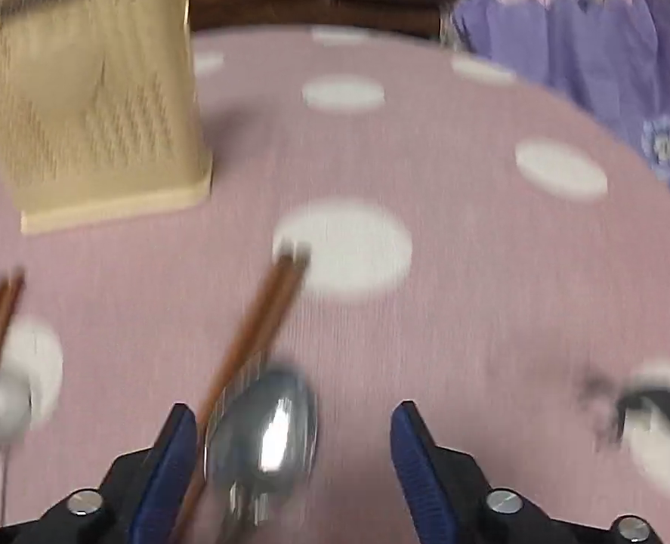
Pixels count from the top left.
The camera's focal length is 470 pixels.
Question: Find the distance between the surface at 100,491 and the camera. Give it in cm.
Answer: 7.5 centimeters.

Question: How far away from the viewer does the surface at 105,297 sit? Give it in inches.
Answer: 8.5 inches.

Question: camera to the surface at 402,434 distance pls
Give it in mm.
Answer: 105 millimeters.

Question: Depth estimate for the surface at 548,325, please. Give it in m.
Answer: 0.203 meters.

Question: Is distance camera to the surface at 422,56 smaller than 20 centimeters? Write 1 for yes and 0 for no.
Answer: 0

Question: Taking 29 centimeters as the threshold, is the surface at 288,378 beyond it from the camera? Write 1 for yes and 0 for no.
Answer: 0

